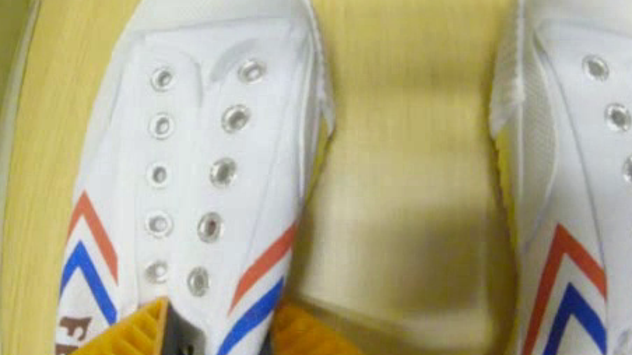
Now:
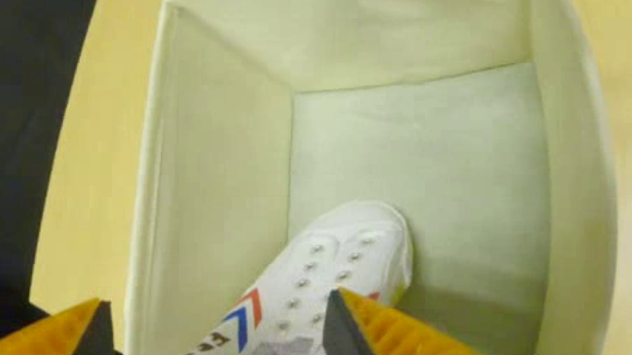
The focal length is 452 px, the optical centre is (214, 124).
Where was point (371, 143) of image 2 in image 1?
out of view
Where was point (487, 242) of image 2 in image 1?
out of view
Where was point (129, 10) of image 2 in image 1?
out of view
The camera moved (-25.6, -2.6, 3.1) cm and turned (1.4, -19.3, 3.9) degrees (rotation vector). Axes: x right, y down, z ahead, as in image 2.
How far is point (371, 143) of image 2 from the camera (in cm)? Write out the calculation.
Same point in image 1: out of view, so can't triangulate
Depth: about 32.4 cm
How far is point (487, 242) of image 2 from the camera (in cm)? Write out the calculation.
Same point in image 1: out of view, so can't triangulate
Depth: about 25.0 cm
